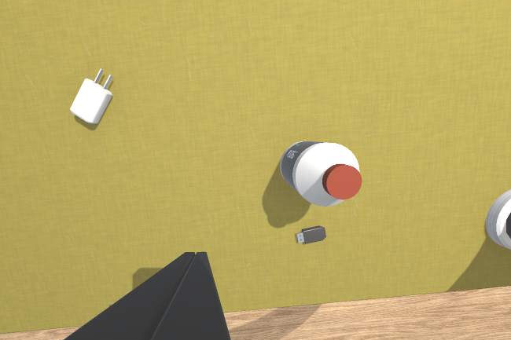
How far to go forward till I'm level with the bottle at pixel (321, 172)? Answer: 129 millimeters
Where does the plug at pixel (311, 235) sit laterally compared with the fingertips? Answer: Right: 130 millimeters
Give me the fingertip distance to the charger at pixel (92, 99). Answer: 303 millimeters
